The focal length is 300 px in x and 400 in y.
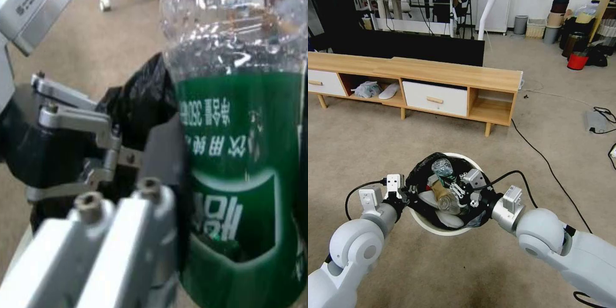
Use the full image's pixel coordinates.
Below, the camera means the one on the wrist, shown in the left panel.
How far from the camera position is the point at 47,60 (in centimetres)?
137.4

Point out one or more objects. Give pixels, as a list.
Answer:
- green-labelled clear bottle (237, 152)

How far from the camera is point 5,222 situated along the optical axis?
0.782 meters

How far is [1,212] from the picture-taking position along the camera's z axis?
0.803m

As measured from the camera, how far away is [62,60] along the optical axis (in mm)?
1371

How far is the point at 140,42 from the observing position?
1490mm

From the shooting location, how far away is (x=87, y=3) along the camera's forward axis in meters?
1.891

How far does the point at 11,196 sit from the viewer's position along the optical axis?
2.744ft

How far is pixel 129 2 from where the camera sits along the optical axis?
6.261 ft
